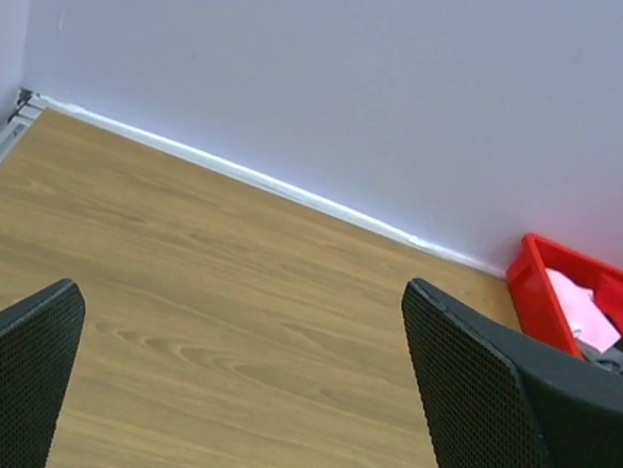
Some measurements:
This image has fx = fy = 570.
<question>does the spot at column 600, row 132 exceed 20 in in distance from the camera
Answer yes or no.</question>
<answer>Yes.</answer>
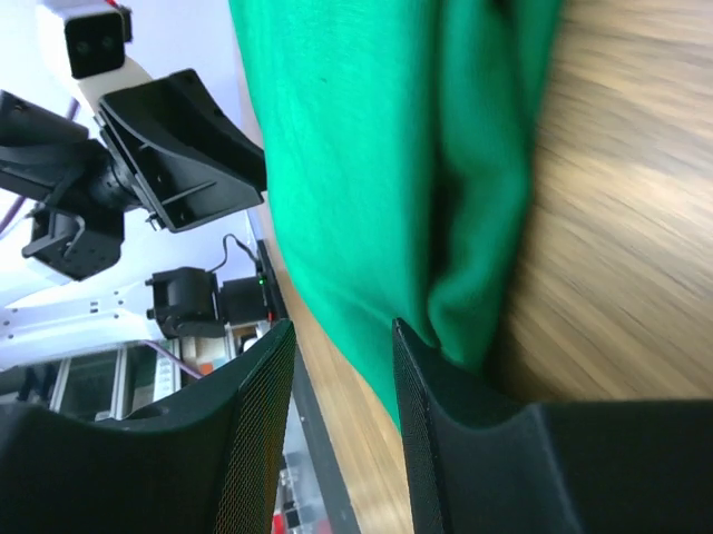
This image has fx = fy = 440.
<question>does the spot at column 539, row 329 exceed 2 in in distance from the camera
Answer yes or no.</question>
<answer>Yes.</answer>
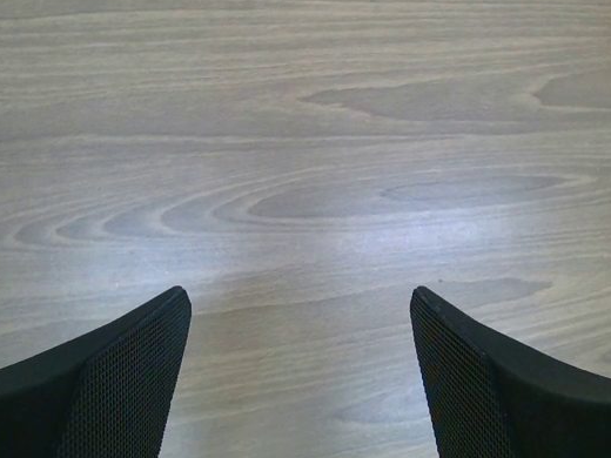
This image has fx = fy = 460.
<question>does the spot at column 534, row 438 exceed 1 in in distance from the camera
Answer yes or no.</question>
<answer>Yes.</answer>
